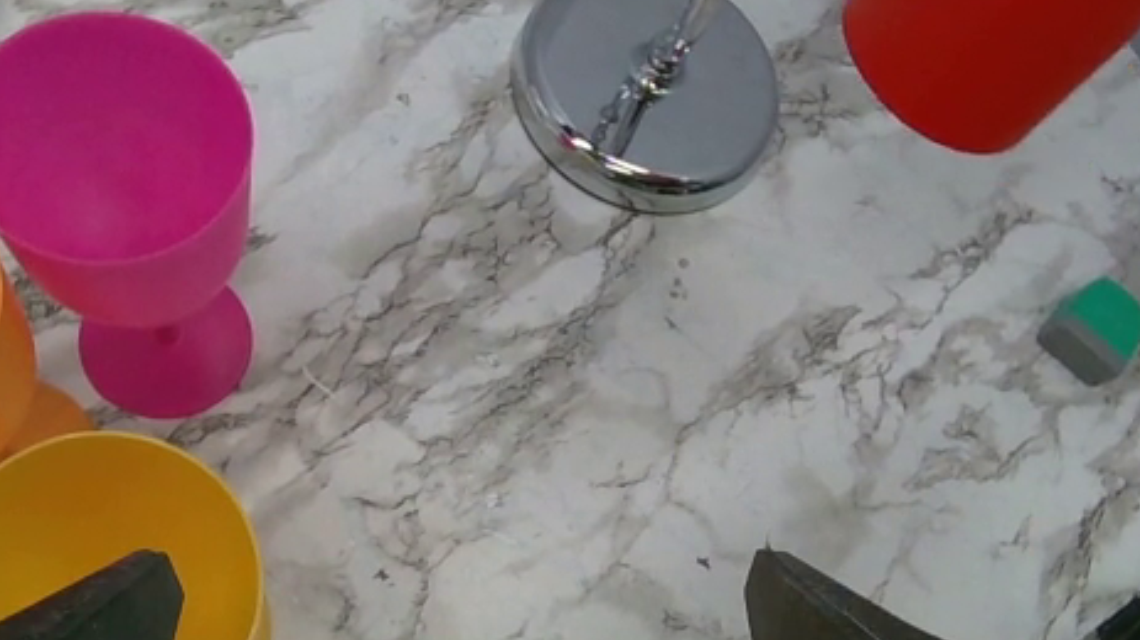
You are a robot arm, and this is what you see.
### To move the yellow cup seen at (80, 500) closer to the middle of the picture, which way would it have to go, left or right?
right

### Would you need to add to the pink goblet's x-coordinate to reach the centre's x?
yes

